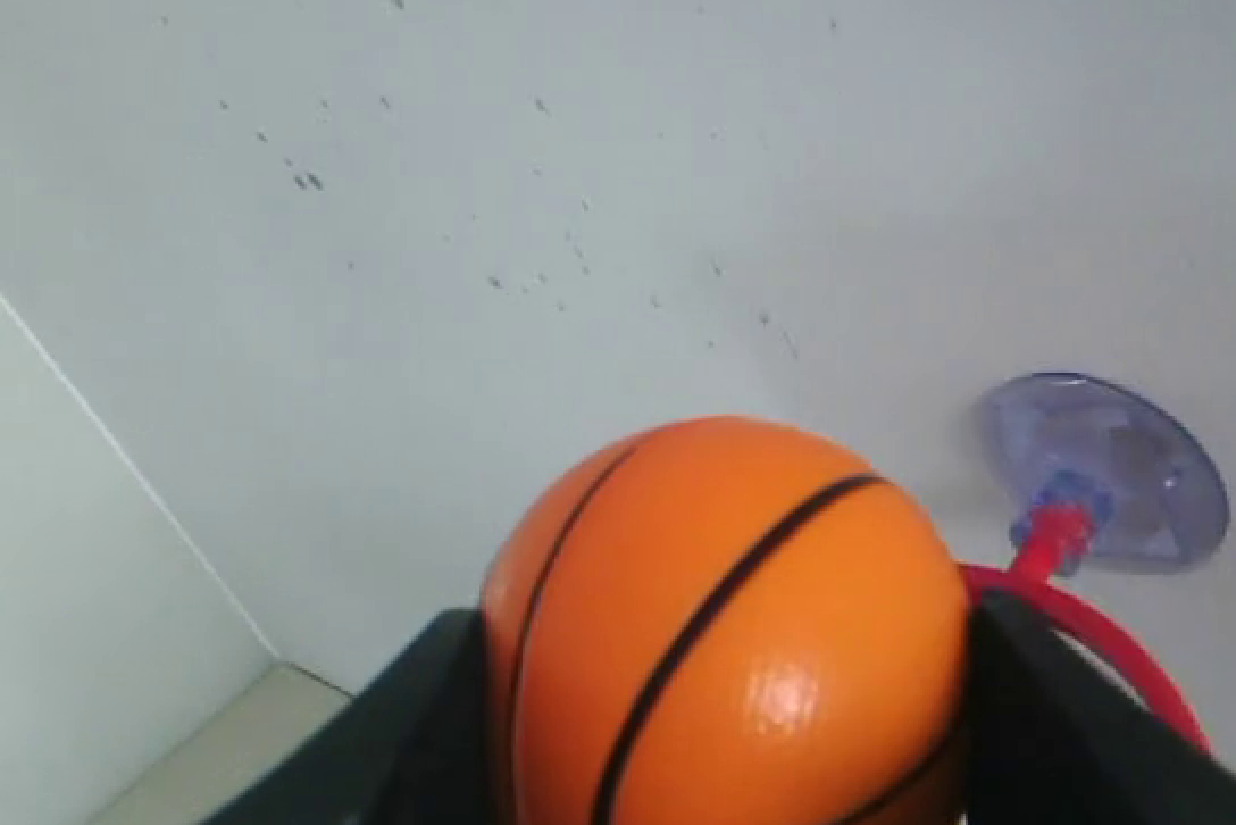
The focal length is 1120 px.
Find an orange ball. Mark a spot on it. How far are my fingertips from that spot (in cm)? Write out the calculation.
Where the fingertips would meet: pixel (738, 702), depth ≈ 12.0 cm
Orange ball: pixel (730, 614), depth ≈ 9.6 cm
Forward = object depth − fingertip depth = 9.6 − 12.0 = -2.4 cm
Right of the fingertips ≈ -0.1 cm
Down from the fingertips ≈ -1.4 cm
Straight-line distance = √(forward² + right² + down²) = √((-2.4)² + (-0.1)² + (-1.4)²) = 2.8 cm
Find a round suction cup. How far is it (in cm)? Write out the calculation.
Position in the image: (1073, 437)
Edges: (987, 445), (1228, 500)
Span in pixels = √((1228 − 987)² + (500 − 445)²) = 247 px
Physical span ≈ 4.0 cm
Depth = focal length × physical span / span in pixels = 1120 × 4.0 / 247 = 18.1 cm
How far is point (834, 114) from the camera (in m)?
0.179
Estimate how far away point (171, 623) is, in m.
0.783
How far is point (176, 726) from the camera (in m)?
0.792
